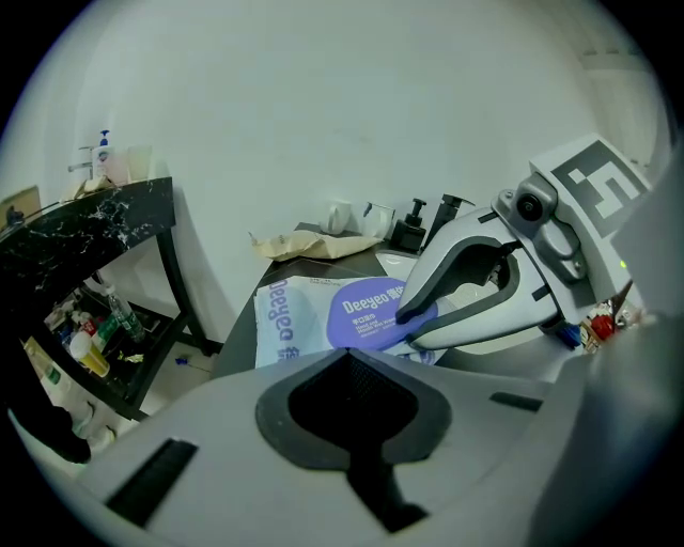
* **point (353, 299) → the pack located at (291, 319) length (metres):** 0.06
* **sensor-to-lid located at (368, 309) distance (metres):** 0.14
* **larger camera distance point (428, 346) or point (471, 146):** point (471, 146)
* **depth reading for point (357, 301) (metres):** 0.14
* **the pack located at (291, 319) camera range (metres):** 0.11
* **measured depth of point (353, 299) (metres):** 0.14
* **point (453, 152) camera distance (metres):** 0.35
